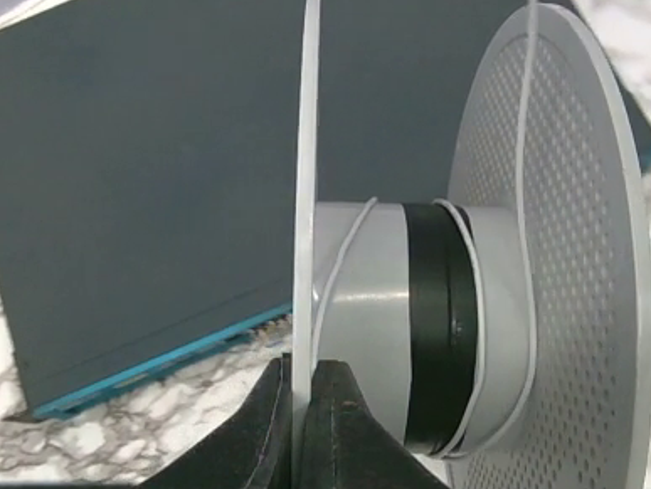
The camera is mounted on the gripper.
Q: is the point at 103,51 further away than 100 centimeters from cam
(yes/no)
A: no
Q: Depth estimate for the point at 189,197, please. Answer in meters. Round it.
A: ~0.45 meters
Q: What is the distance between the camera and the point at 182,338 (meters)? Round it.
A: ~0.42 meters
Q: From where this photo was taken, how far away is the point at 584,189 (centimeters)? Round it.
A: ~15 centimeters
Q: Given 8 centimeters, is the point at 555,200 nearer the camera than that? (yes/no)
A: no
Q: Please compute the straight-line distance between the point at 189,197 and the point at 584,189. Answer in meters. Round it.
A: ~0.34 meters
